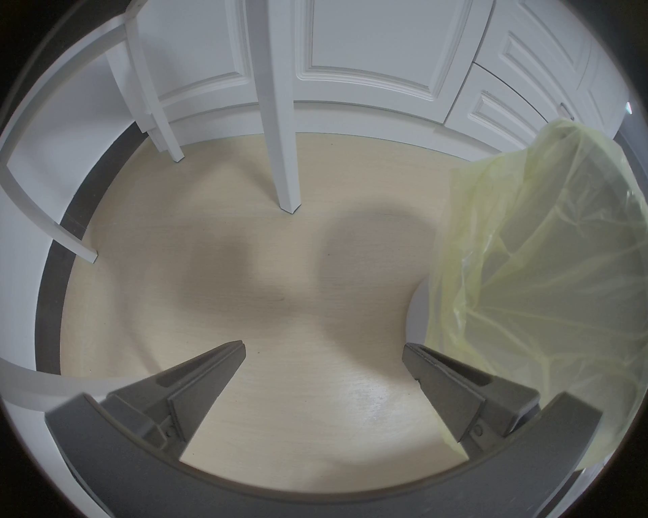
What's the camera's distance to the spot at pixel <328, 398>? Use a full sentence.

The distance from the camera to the spot at pixel <328, 398> is 17.1 cm.

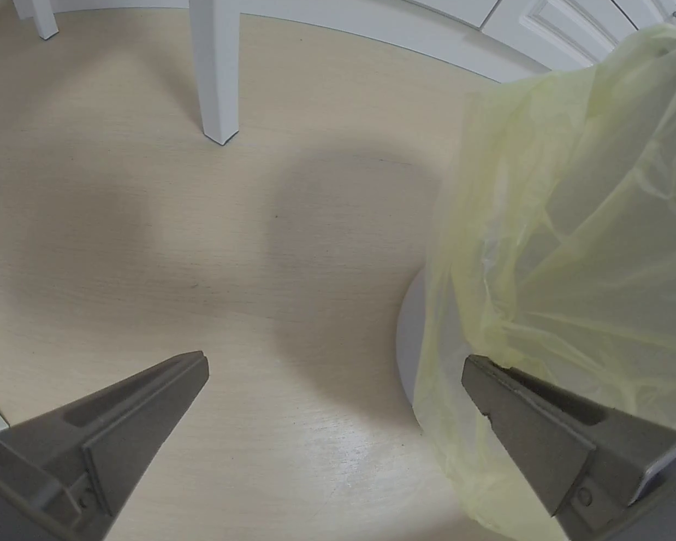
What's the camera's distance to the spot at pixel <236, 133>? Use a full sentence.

The distance from the camera to the spot at pixel <236, 133> is 24.4 cm.

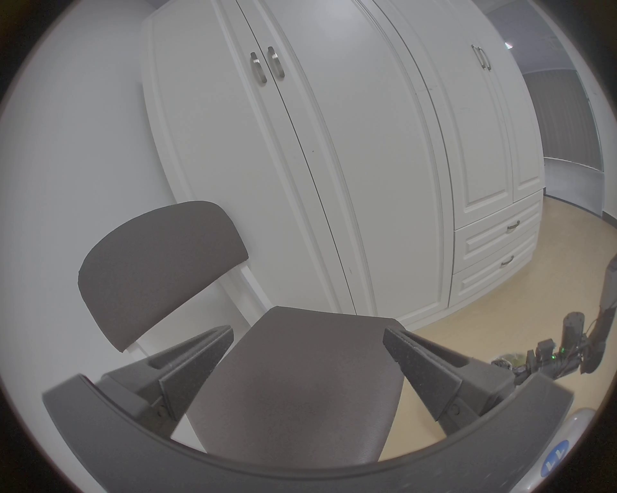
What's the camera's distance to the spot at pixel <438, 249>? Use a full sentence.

The distance from the camera to the spot at pixel <438, 249> is 46.3 cm.

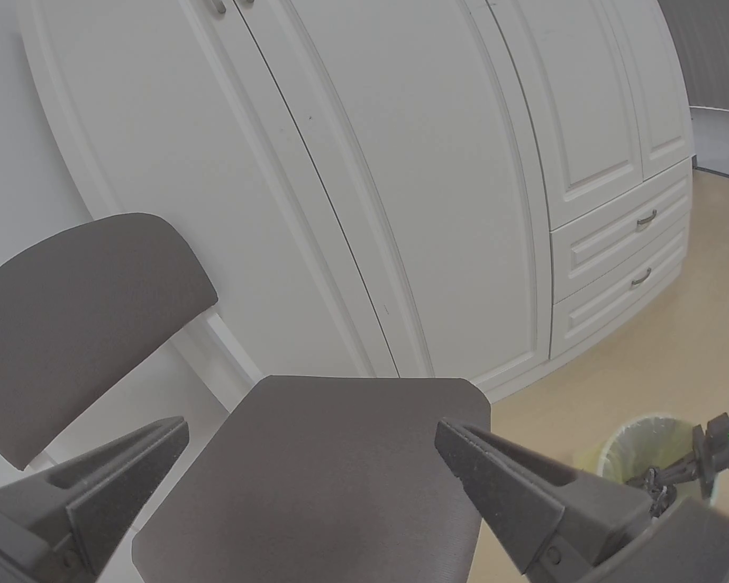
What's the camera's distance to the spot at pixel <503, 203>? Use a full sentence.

The distance from the camera to the spot at pixel <503, 203> is 47.3 cm.

